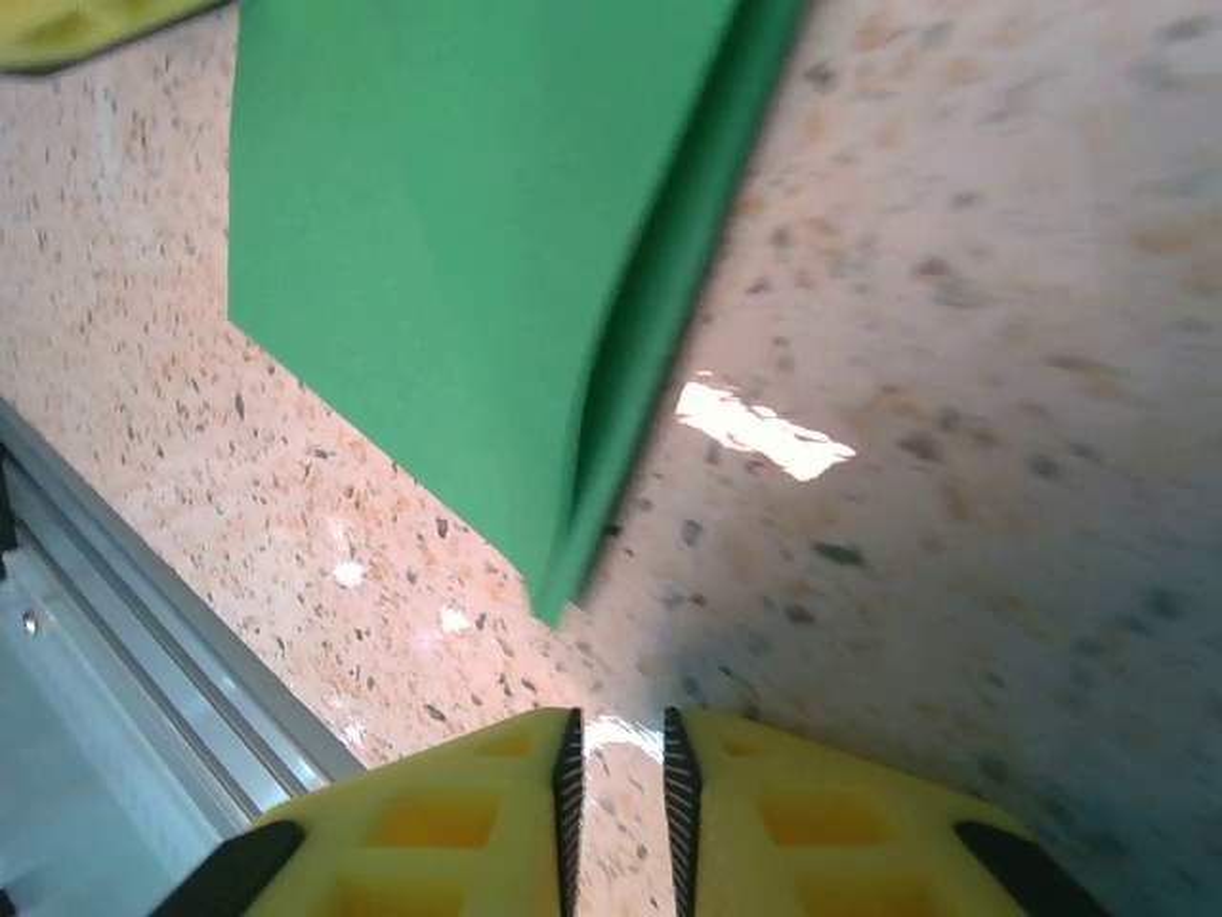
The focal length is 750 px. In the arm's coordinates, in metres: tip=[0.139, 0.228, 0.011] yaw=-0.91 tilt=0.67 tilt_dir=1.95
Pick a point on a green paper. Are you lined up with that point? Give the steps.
Green paper: at (482, 191)
Where the gripper would land if lowered vertically: (661, 713)
Error right in the picture ≈ -0.027 m
Error up in the picture ≈ 0.066 m
Picture right, in the arm's axes = (cos(yaw), sin(yaw)) = (cos(-0.91), sin(-0.91)) = (0.614, -0.790)
Picture up, in the arm's axes = (-sin(yaw), cos(yaw)) = (0.790, 0.614)
Move = error right * picture right + error up * picture up = -0.027 * (0.614, -0.790) + 0.066 * (0.790, 0.614) = (0.036, 0.062) m
New position = tip + move = (0.139, 0.228) + (0.036, 0.062) = (0.175, 0.290) m
Distance to move = sqrt(0.036^2 + 0.062^2) = 0.072 m
Lined up (within 0.02 m)? 0.072 >= 0.02, so no
